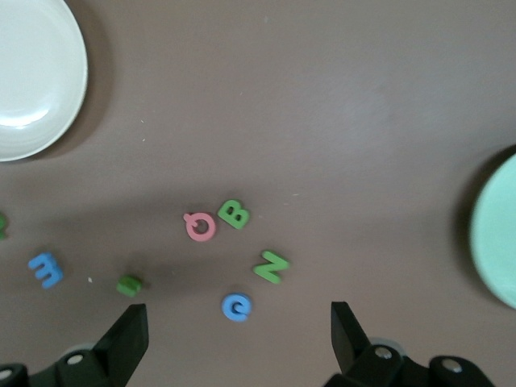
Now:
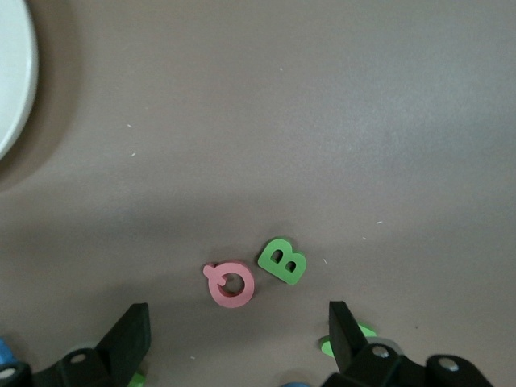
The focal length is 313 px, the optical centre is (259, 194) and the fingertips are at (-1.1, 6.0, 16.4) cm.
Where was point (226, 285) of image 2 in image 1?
[197, 226]
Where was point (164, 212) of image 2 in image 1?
[161, 179]
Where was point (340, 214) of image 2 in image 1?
[272, 187]
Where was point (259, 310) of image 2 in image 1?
[217, 244]
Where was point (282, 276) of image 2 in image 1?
[232, 223]
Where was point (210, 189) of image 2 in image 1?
[191, 166]
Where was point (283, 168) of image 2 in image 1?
[238, 156]
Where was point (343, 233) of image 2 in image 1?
[273, 199]
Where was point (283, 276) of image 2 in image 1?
[233, 223]
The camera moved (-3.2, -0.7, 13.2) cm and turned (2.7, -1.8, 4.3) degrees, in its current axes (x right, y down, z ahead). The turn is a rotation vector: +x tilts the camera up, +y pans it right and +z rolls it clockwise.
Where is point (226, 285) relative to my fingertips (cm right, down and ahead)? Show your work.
In image 1: (197, 226)
Lens distortion: small
With the camera's turn undone = (197, 226) rotated by (-2.7, 1.8, -4.3) degrees = (210, 245)
Shift in y = 245 − 285 = -40 px
Pixels from centre = 245 − 194 = 51 px
Depth = (focal length × move down − pixels from centre × move ahead) ÷ shift = (313 × (-0.7) − 51 × 13.2) ÷ (-40) = (-219.1 − 673.2) ÷ (-40) = -892.3 ÷ (-40) = 22.3 cm
Right of the camera = (x − centre x) × depth ÷ focal length = (226 − 259) × 22.3 ÷ 313 = -2.4 cm
Down from the camera = (y − centre y) × depth ÷ focal length = (285 − 194) × 22.3 ÷ 313 = 6.5 cm
From the fingertips = (right, down, depth) − fingertips = (-2.4, 6.5, 22.3) − (-1.1, 6.0, 16.4) = (-1.3, 0.5, 5.9) cm
Between the fingers? no
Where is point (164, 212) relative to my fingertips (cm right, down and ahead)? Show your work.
In image 1: (161, 179)
Lens distortion: small, but the point shifts too little to triangulate reliably
Depth ≈ 22.3 cm
Right of the camera = (x − centre x) × depth ÷ focal length = (164 − 259) × 22.3 ÷ 313 = -6.8 cm
Down from the camera = (y − centre y) × depth ÷ focal length = (212 − 194) × 22.3 ÷ 313 = 1.3 cm
From the fingertips = (right, down, depth) − fingertips = (-6.8, 1.3, 22.3) − (-1.1, 6.0, 16.4) = (-5.7, -4.7, 5.9) cm
Between the fingers? no
